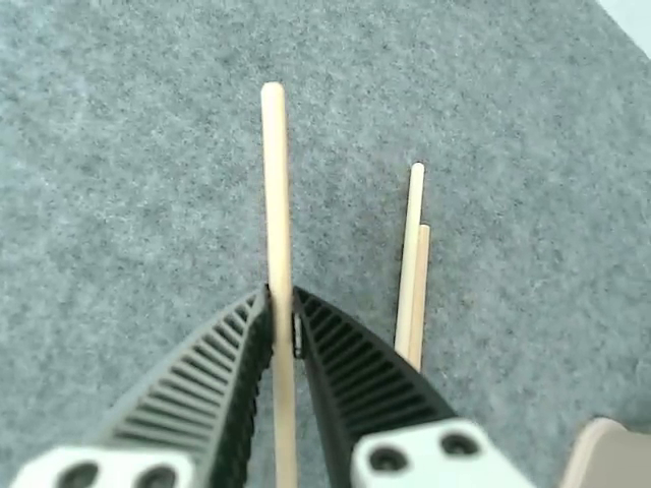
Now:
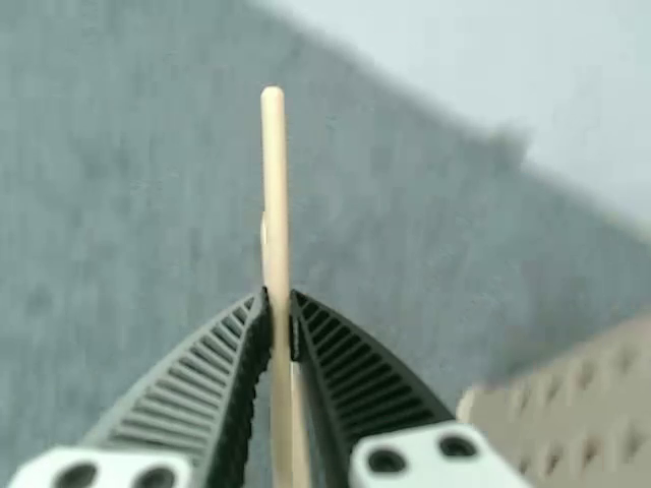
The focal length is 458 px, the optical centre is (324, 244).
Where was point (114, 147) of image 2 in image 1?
[263, 20]
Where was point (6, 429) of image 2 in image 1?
[110, 356]
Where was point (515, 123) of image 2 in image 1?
out of view
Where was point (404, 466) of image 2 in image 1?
on the gripper
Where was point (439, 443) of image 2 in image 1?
on the gripper
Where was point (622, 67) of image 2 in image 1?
out of view
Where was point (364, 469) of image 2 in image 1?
on the gripper
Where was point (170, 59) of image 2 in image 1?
out of view
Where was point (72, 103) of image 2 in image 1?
out of view
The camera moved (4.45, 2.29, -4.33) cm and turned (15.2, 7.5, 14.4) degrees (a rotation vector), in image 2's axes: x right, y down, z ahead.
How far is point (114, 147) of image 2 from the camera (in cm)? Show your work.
Match in image 1: (263, 20)
Lens distortion: small
Without the rotation = (263, 20) rotated by (-15.2, -7.5, -14.4) degrees = (172, 178)
Shift in x = 172 - 114 = 58 px
Pixels from centre = 172 - 324 = -152 px
Depth = (focal length * move right - pixels from centre * move ahead) / shift = (458 * 4.45 - (-152) * (-4.33)) / 58 = (2038.1 - 658.16) / 58 = 1379.94 / 58 = 23.8 cm
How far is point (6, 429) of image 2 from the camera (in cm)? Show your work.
Match in image 1: (110, 356)
Lens distortion: small
Without the rotation = (110, 356) rotated by (-15.2, -7.5, -14.4) degrees = (57, 584)
Shift in y = 584 - 429 = 155 px
Pixels from centre = 584 - 244 = 340 px
Depth = (focal length * move down - pixels from centre * move ahead) / shift = (458 * 2.29 - 340 * (-4.33)) / 155 = (1048.82 - (-1472.2)) / 155 = 2521.02 / 155 = 16.3 cm
